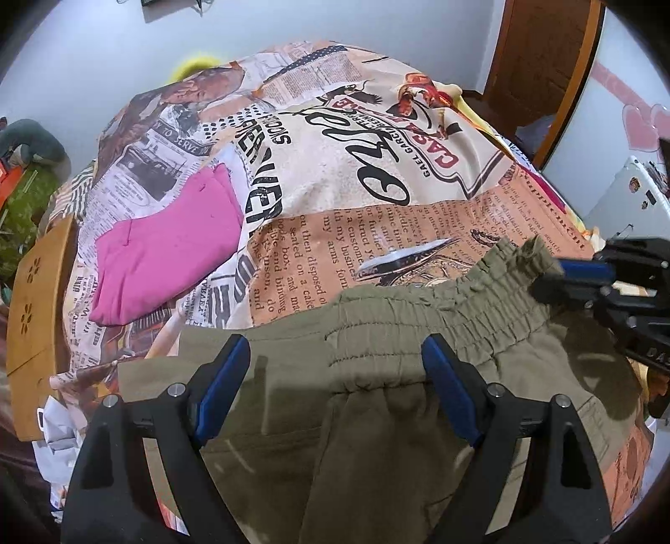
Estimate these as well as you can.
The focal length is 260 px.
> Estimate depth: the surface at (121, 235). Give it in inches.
approximately 11.1 inches
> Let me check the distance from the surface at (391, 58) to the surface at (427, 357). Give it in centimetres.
approximately 60.5 centimetres
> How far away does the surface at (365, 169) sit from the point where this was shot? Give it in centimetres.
approximately 25.8 centimetres
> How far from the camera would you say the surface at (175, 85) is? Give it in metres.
approximately 0.417 metres
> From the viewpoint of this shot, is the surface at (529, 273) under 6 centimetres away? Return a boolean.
false
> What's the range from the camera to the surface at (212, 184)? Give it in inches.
approximately 11.3 inches
